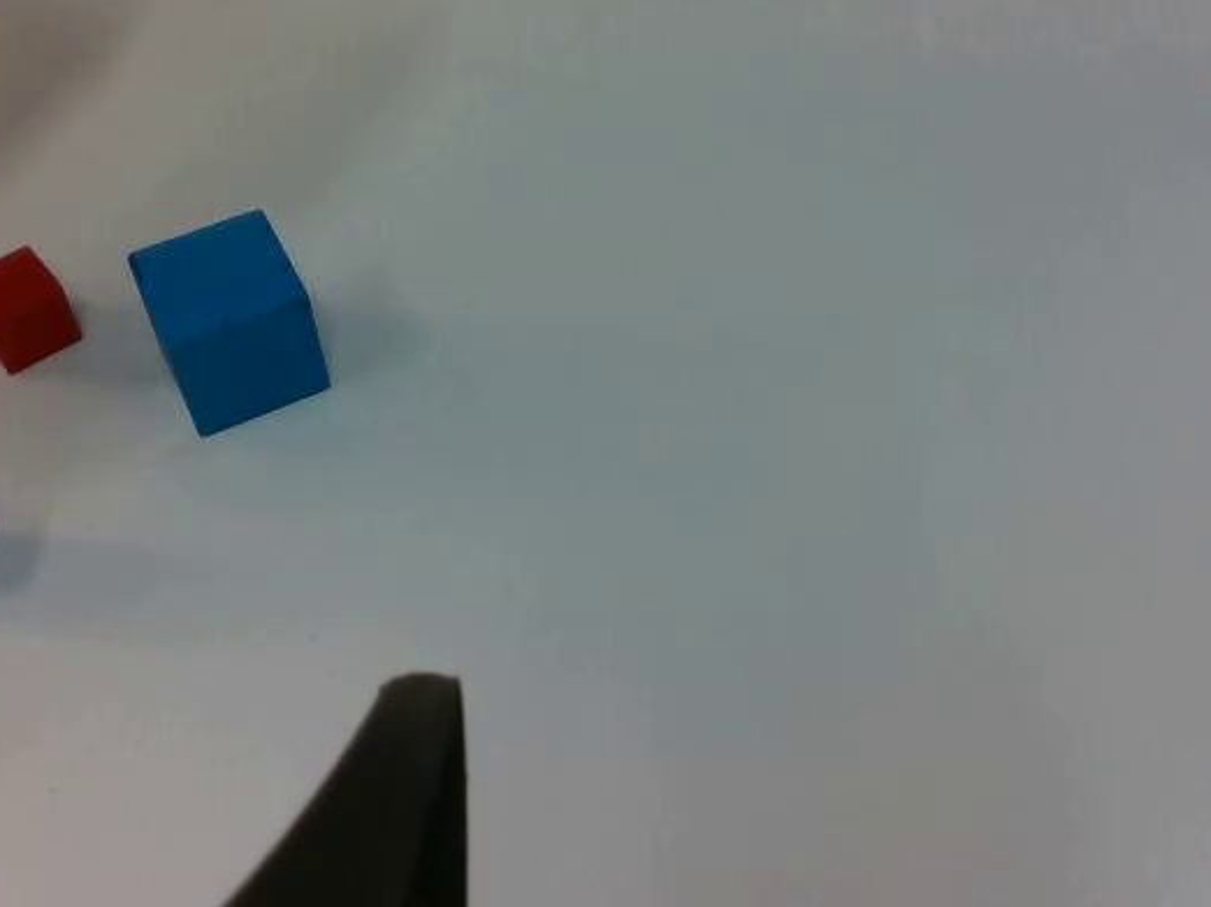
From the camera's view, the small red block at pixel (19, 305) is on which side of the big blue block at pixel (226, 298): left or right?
Left.
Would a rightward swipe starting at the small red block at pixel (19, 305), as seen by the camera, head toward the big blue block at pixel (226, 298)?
Yes.
